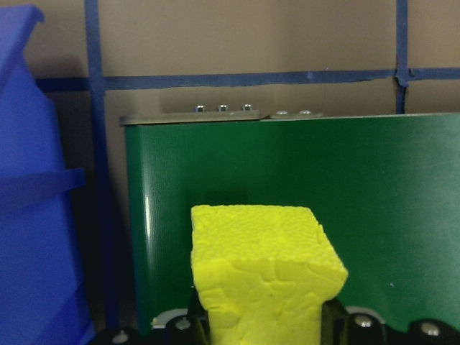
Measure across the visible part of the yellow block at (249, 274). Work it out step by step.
Physical size ≈ 5.6 cm
Endpoints: (193, 274), (347, 274)
Size in the image = 347 − 193 = 154 px
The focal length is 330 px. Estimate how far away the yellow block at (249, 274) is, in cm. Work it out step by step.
Distance = focal length × physical size / size in the image = 330 × 5.6 / 154 = 12.0 cm
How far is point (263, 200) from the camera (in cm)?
19.5
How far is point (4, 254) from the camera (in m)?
0.15
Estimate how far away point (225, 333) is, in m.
0.12
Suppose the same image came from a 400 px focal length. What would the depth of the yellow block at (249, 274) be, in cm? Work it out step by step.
Distance = focal length × physical size / size in the image = 400 × 5.6 / 154 = 14.5 cm
